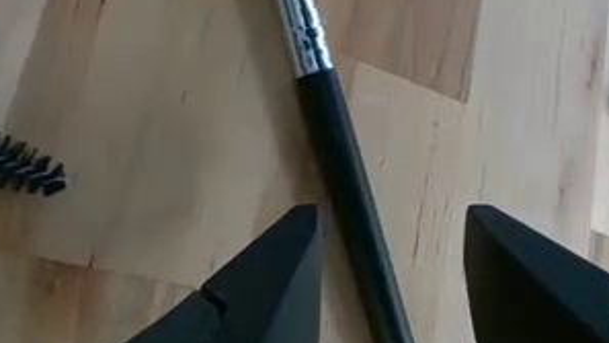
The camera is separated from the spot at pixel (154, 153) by 5 inches.
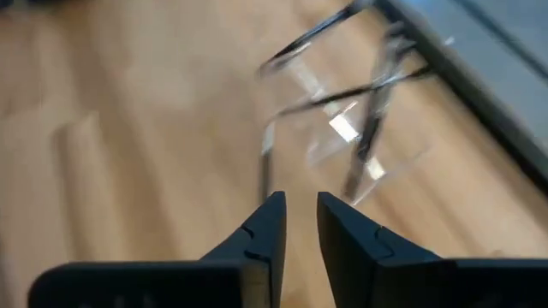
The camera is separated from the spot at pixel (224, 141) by 11 inches.
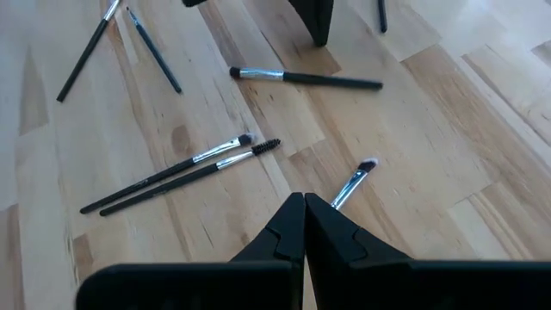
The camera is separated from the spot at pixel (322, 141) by 9 inches.
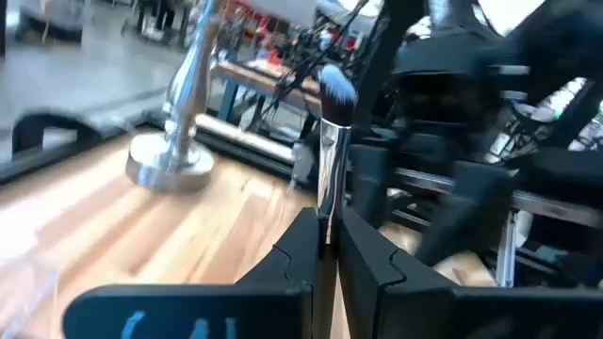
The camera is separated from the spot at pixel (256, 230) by 17 inches.
